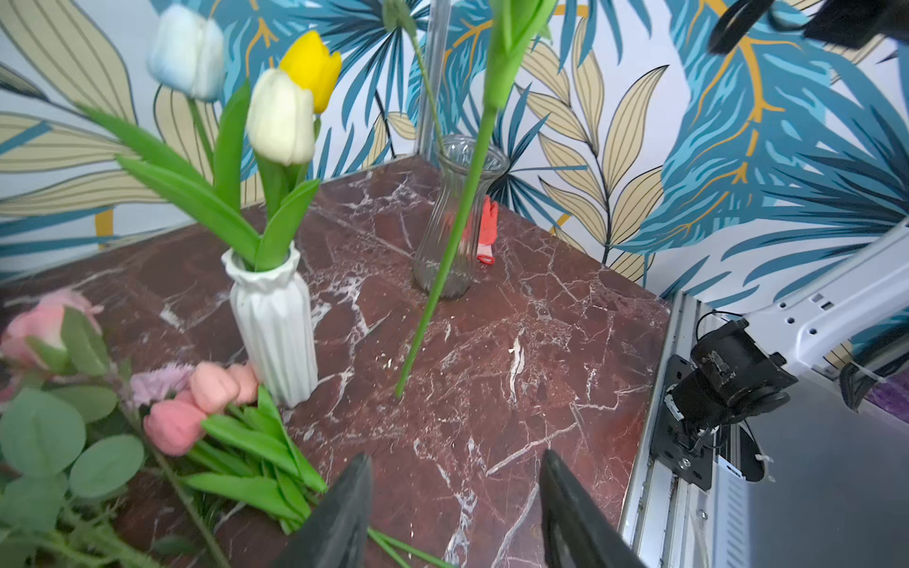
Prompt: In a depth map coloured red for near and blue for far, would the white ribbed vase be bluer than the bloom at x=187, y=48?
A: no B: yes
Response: B

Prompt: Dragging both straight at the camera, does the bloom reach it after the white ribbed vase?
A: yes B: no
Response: B

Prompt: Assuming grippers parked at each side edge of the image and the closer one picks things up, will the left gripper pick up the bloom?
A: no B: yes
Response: B

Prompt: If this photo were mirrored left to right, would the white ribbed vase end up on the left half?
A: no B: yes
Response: A

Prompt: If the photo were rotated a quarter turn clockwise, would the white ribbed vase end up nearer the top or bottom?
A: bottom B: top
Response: B

